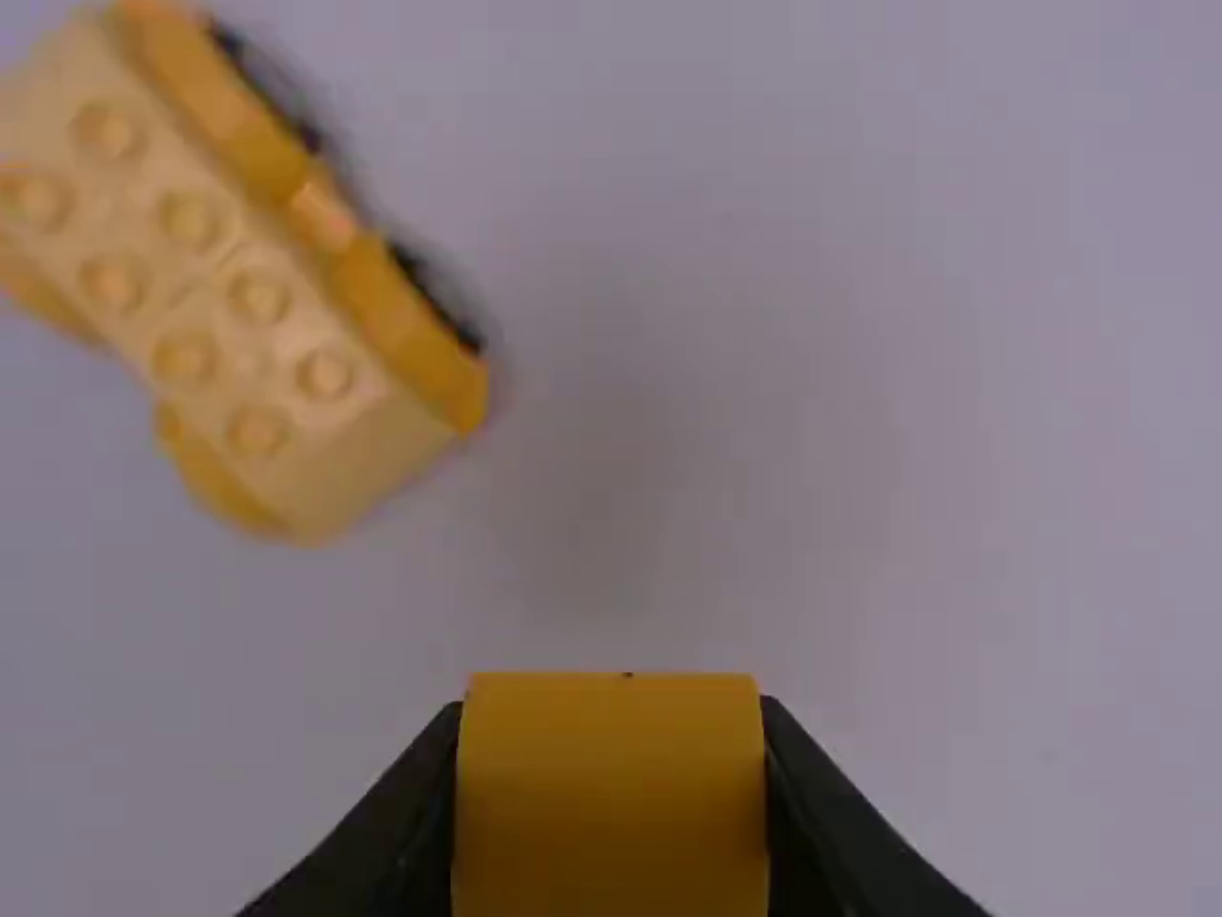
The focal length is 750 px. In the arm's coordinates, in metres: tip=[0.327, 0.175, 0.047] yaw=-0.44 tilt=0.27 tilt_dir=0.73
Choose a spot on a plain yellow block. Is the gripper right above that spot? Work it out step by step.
Plain yellow block: pixel (611, 805)
Going straight down, the gripper lands at: (618, 742)
Offset right in the image: about -0.003 m
Offset up in the image: about 0.003 m
Image right, in the arm's axes = (cos(yaw), sin(yaw)) = (cos(-0.44), sin(-0.44)) = (0.905, -0.426)
Image up, in the arm's axes = (-sin(yaw), cos(yaw)) = (0.426, 0.905)
Move = offset right * image right + offset up * image up = -0.003 * (0.905, -0.426) + 0.003 * (0.426, 0.905) = (-0.001, 0.004) m
New position = tip + move = (0.327, 0.175) + (-0.001, 0.004) = (0.326, 0.179) m
Distance to move = sqrt((-0.001)^2 + 0.004^2) = 0.004 m
Lined up (within 0.02 m)? 0.004 < 0.02, so yes
